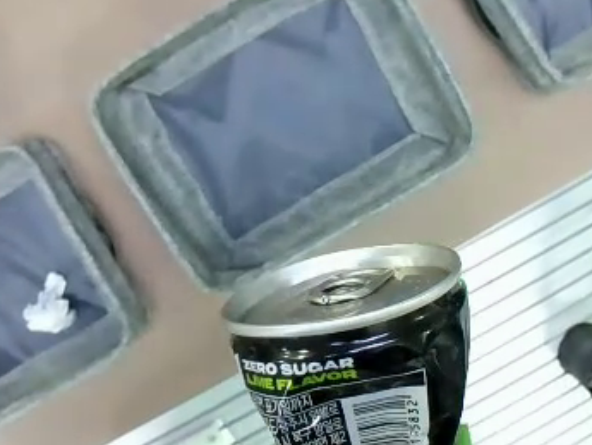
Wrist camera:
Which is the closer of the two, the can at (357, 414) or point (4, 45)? can at (357, 414)
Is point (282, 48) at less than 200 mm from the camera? no
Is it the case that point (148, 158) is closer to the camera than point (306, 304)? no
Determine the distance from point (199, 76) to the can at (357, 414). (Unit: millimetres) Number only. 513
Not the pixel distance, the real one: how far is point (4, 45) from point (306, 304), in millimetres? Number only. 584
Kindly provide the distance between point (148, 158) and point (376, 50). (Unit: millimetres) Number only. 239
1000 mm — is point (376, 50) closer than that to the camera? yes
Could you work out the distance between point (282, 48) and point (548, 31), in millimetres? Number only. 266
